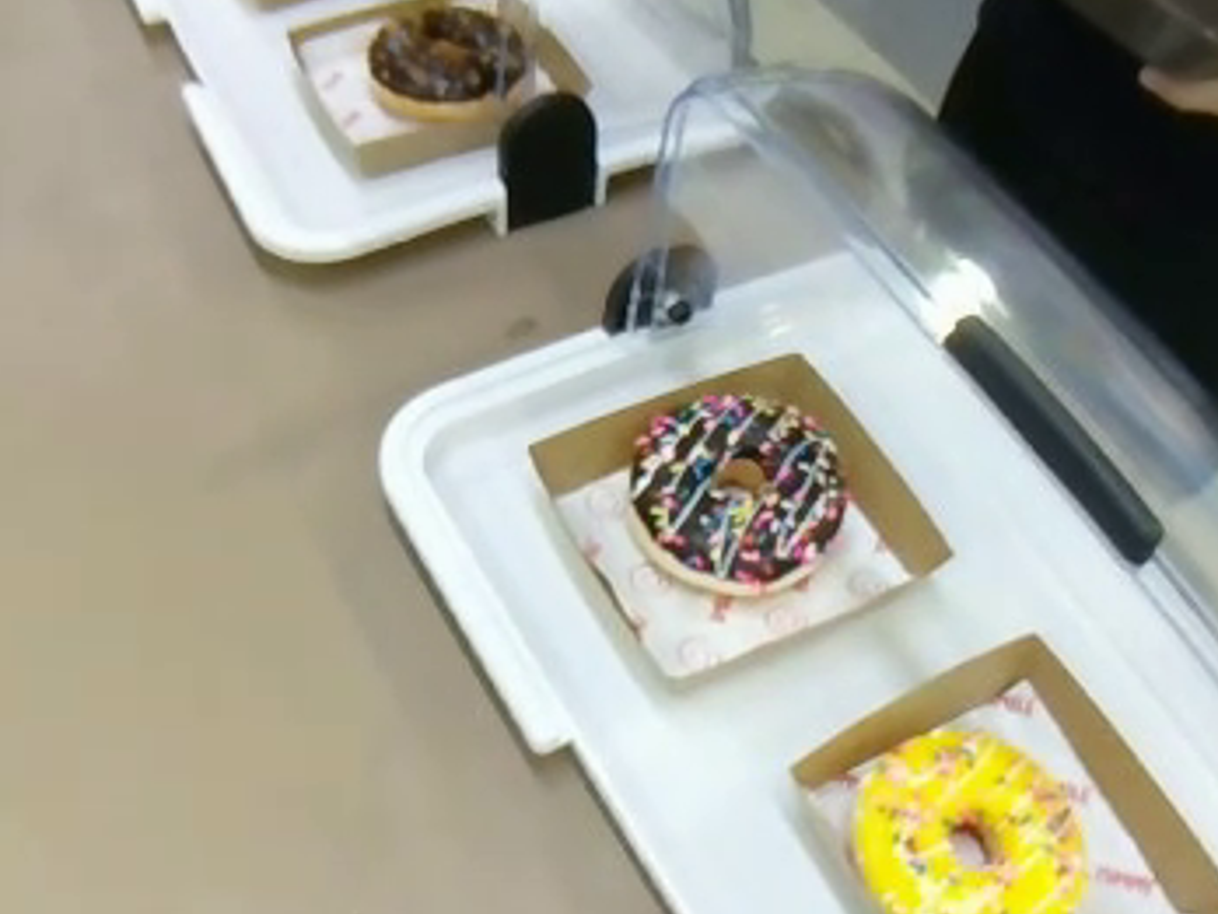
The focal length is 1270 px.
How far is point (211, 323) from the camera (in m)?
0.589
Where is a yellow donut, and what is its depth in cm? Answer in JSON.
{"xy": [943, 786], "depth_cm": 46.7}
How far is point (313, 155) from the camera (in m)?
0.646
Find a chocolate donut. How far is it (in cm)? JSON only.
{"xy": [740, 499], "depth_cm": 52.7}
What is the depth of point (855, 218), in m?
0.407
